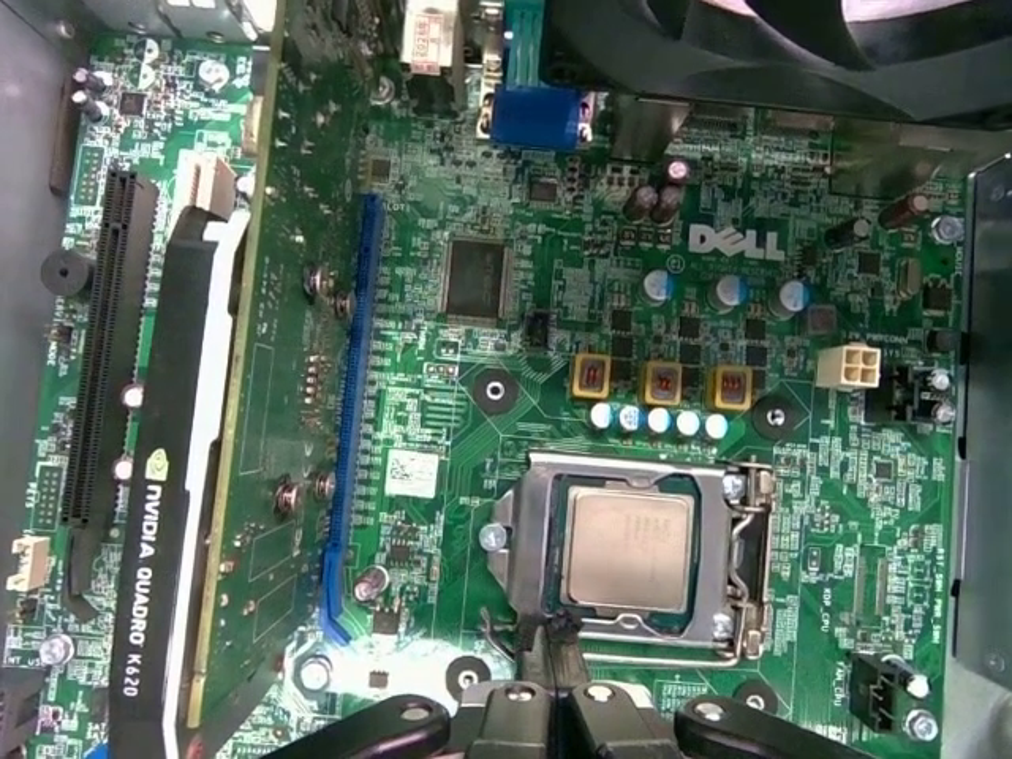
**Question:** Considering only width, is the cpu narrow enough to pass between fingers opened to 50 mm? True or false?
**Answer:** True

**Question:** Which direction, right or left, gets the motherboard socket over to the graphics card?
**Answer:** Left

**Question:** Judging by depth from the camera, is the graphics card farther or closer than the motherboard socket?
**Answer:** Closer

**Question:** Compared with the graphics card, which side is the cpu on in the image, left or right?
**Answer:** Right

**Question:** Quick one: is the cpu closer to the lens than the graphics card, or farther?
**Answer:** Farther

